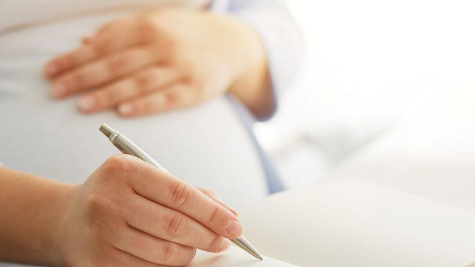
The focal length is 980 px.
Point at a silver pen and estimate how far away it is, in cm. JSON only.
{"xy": [144, 156], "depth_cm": 61.4}
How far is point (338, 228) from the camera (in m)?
0.610
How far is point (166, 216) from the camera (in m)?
0.563
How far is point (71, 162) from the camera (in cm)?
75.1
